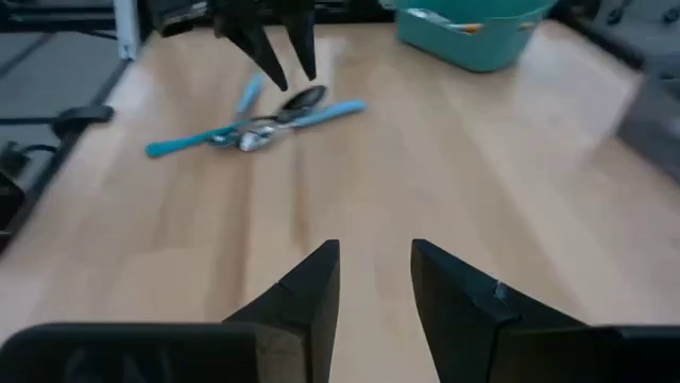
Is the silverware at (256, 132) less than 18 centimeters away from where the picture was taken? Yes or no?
no

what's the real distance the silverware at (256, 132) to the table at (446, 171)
19.9 centimeters

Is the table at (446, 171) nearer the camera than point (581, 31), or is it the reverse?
the table at (446, 171)

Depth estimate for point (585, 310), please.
23.6 centimeters

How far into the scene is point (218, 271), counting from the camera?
25.1 centimeters

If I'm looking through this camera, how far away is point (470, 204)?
30.4 centimeters

